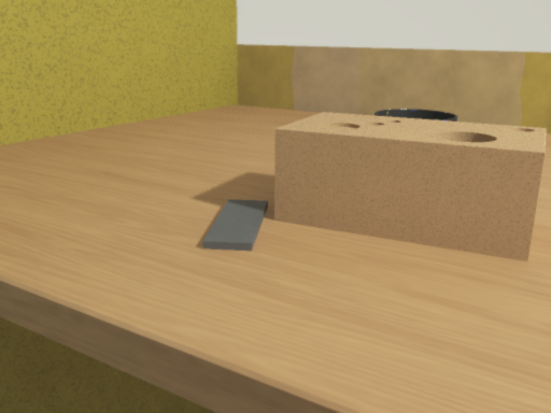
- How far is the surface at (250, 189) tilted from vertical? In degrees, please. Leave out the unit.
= 90
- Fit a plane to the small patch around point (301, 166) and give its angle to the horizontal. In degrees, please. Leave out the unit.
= 90
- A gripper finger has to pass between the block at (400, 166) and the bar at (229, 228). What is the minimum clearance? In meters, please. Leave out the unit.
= 0.009
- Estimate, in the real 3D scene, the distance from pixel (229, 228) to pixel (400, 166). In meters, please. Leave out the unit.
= 0.128
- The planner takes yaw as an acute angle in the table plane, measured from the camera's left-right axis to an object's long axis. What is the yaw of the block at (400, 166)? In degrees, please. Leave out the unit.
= 25
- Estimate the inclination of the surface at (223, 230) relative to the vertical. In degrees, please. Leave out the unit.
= 90
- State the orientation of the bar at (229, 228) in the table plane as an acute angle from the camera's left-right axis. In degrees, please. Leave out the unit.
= 85
